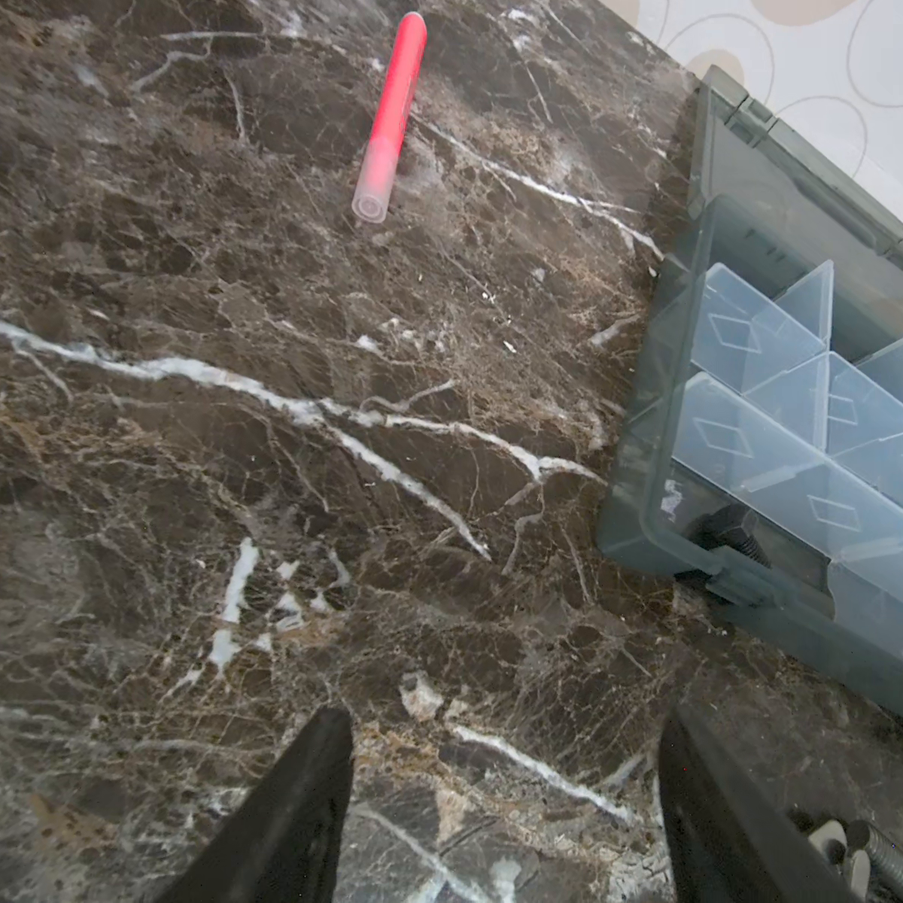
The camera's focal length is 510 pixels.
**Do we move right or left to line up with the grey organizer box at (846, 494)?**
right

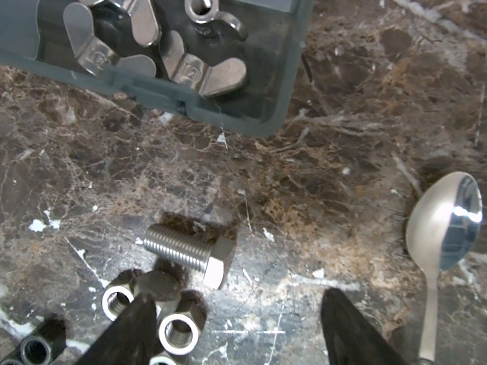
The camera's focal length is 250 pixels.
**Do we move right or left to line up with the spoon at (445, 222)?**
right

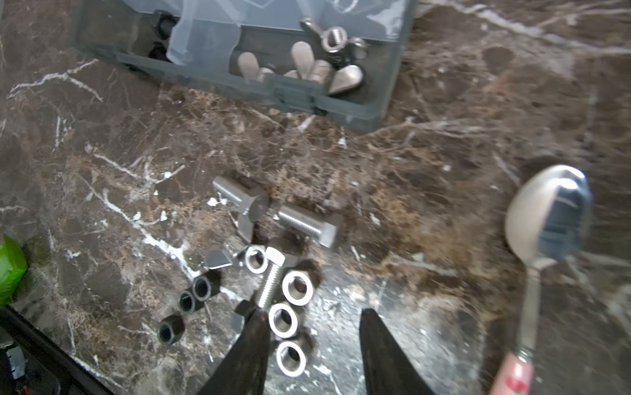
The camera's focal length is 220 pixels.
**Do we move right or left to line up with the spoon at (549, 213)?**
right

